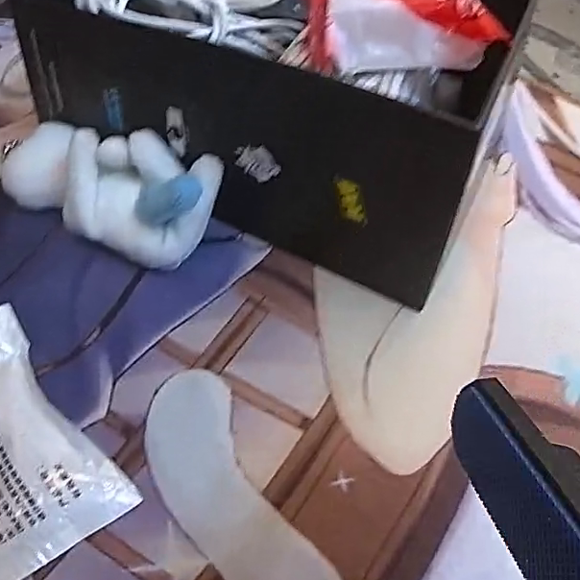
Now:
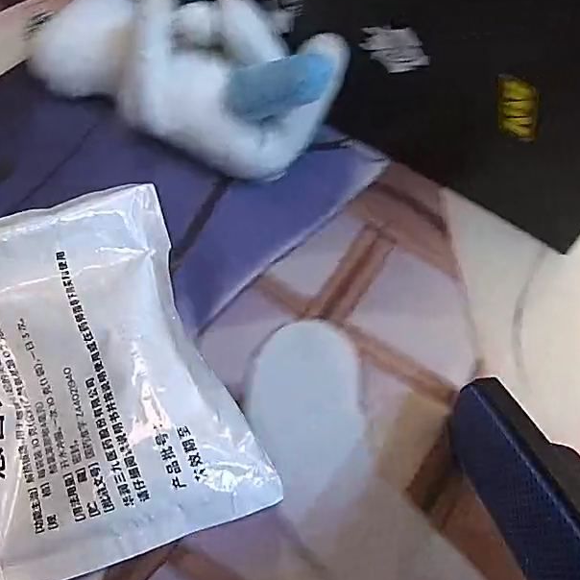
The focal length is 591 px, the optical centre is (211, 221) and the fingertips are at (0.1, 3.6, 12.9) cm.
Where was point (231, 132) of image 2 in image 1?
[141, 234]
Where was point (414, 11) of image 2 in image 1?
[266, 134]
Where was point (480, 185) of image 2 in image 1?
[343, 262]
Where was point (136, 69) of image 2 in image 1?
[73, 189]
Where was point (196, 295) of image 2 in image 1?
[114, 352]
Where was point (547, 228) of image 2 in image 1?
[401, 291]
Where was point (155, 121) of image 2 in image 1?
[87, 228]
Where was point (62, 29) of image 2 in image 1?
[22, 158]
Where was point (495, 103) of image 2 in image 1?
[335, 198]
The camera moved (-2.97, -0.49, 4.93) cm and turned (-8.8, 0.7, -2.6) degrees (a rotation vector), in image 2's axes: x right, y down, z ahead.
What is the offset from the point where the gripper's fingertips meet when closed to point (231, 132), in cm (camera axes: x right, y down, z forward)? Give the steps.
Same point in image 1: (141, 234)
Lens distortion: small
With the camera's turn undone = (141, 234) rotated by (8.8, -0.7, 2.6) degrees = (135, 139)
Shift in x = 135 - 231 = -96 px
Pixels from centre = 135 - 211 = -76 px
Depth = (focal length * move right - pixels from centre * move ahead) / shift = (591 * (-2.97) - (-76) * 4.93) / (-96) = (-1755.27 - (-374.68)) / (-96) = -1380.59 / (-96) = 14.4 cm
Right of the camera = (x - centre x) * depth / focal length = (231 - 211) * 14.4 / 591 = 0.5 cm
Down from the camera = (y - centre y) * depth / focal length = (132 - 221) * 14.4 / 591 = -2.2 cm
From the fingertips = (right, down, depth) - fingertips = (0.5, -2.2, 14.4) - (0.1, 3.6, 12.9) = (0.4, -5.8, 1.5) cm
Between the fingers? no
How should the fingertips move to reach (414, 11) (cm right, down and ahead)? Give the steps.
Same point in image 1: (266, 134)
Lens distortion: too large to triangulate
Depth by eye ~ 12.1 cm
Right of the camera ~ 4.5 cm
Down from the camera ~ -4.7 cm
From the fingertips = (right, down, depth) - fingertips = (4.5, -4.7, 12.1) - (0.1, 3.6, 12.9) = (4.4, -8.3, -0.8) cm
Between the fingers? no
